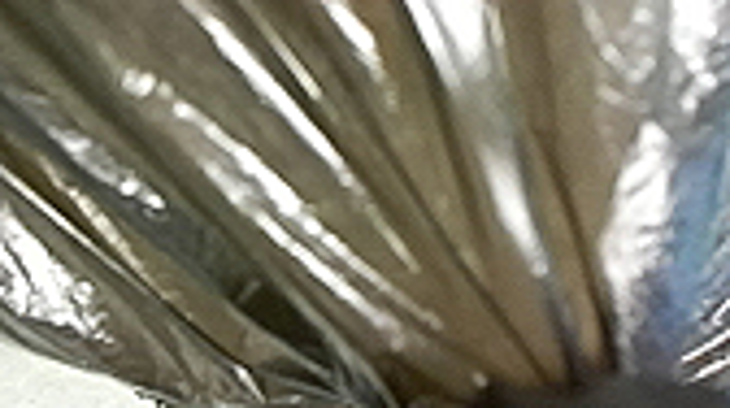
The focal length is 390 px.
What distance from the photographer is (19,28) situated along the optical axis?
105mm

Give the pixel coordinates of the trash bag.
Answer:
(328, 197)
